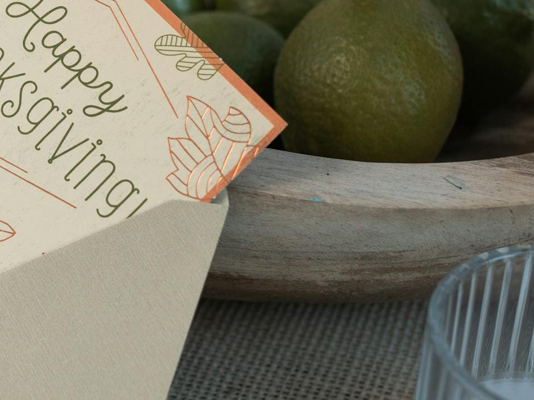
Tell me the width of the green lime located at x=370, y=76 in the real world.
approximately 6.3cm
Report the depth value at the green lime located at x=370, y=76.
approximately 55.4cm
